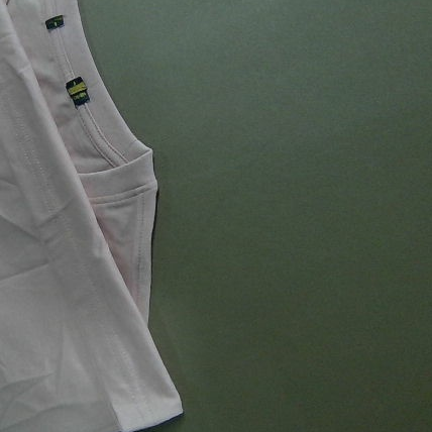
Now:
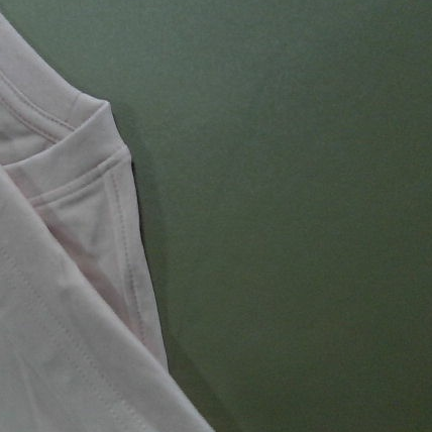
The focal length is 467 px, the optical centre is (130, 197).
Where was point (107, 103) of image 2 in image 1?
[151, 150]
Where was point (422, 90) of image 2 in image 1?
[351, 192]
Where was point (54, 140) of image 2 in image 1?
[113, 165]
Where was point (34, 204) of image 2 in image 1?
[92, 202]
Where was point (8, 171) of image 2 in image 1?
[81, 177]
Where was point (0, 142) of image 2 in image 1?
[80, 157]
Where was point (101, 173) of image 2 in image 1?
[137, 193]
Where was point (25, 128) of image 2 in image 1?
[97, 153]
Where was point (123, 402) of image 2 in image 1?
[116, 336]
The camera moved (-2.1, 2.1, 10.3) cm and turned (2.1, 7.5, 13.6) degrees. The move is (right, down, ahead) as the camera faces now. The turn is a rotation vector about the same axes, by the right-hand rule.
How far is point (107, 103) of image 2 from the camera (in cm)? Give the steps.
Same point in image 1: (151, 150)
Lens distortion: small
Corrected for the turn = (151, 150) rotated by (-2.1, -7.5, -13.6) degrees = (81, 171)
Parallax in y = 171 − 103 = 68 px
Pixels from centre = 171 − 197 = -26 px
Depth = (focal length × move down − pixels from centre × move ahead) ÷ parallax = (467 × 2.1 − (-26) × 10.3) ÷ 68 = (980.7 − (-267.8)) ÷ 68 = 1248.5 ÷ 68 = 18.4 cm
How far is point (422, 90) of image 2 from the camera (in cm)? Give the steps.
Same point in image 1: (351, 192)
Lens distortion: small
Corrected for the turn = (351, 192) rotated by (-2.1, -7.5, -13.6) degrees = (276, 167)
Parallax in x = 276 − 422 = -146 px
Pixels from centre = 276 − 130 = 146 px
Depth = (focal length × move right − pixels from centre × move ahead) ÷ parallax = (467 × (-2.1) − 146 × 10.3) ÷ (-146) = (-980.7 − 1503.8) ÷ (-146) = -2484.5 ÷ (-146) = 17.0 cm
